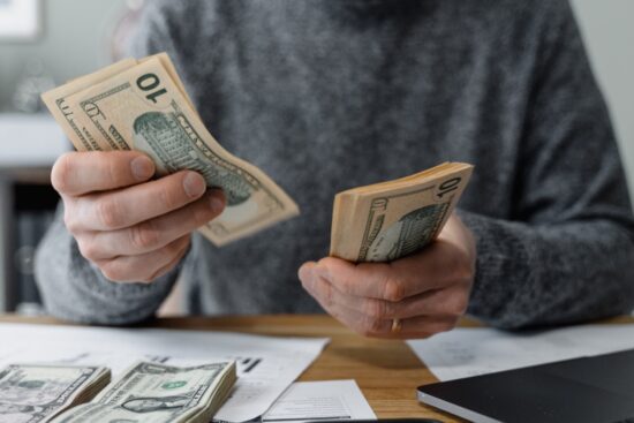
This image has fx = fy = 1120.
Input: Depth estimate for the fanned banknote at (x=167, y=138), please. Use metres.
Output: 0.642
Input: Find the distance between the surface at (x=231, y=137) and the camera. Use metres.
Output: 0.902
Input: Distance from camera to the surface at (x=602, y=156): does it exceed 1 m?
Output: no
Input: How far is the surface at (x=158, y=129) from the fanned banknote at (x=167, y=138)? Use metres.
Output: 0.007
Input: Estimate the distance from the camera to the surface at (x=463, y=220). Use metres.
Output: 0.714
